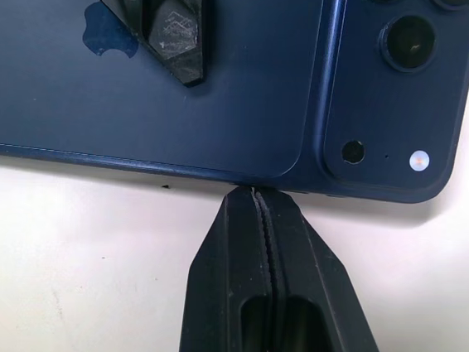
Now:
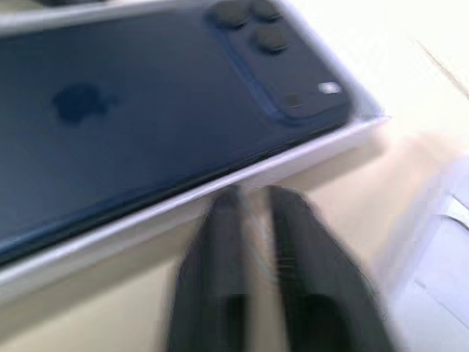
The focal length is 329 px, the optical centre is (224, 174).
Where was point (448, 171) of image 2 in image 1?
out of view
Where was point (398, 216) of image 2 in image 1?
out of view
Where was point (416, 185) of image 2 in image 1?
out of view
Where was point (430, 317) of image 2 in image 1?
out of view
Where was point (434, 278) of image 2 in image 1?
out of view
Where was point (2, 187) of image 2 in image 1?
out of view
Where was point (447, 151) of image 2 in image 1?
out of view
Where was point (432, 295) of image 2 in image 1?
out of view
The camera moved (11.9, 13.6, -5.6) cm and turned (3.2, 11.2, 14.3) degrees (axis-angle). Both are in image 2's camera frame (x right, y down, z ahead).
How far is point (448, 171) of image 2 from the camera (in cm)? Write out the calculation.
In image 1: out of view, so can't triangulate
Depth ≈ 16.4 cm
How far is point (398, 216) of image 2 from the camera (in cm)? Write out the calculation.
In image 1: out of view, so can't triangulate
Depth ≈ 14.2 cm
